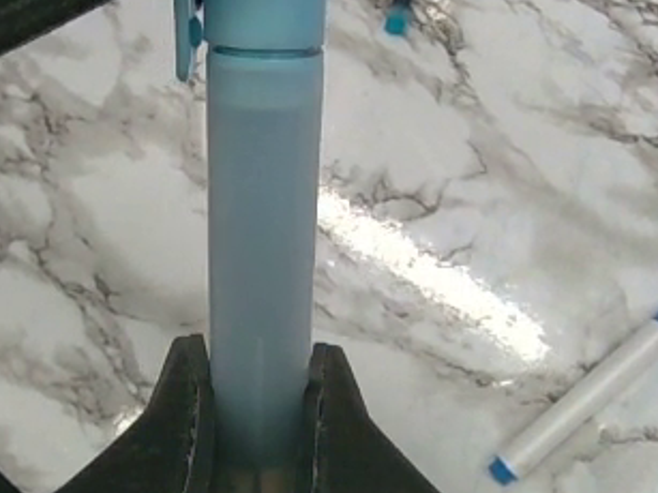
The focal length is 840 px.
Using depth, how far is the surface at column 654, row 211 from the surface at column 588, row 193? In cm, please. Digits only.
2.8

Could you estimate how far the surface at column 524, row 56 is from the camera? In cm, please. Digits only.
39.4

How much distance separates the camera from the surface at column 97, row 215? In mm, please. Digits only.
423

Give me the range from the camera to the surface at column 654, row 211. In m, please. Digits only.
0.365

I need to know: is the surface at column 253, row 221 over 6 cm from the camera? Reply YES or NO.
YES

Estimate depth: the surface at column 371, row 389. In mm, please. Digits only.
372

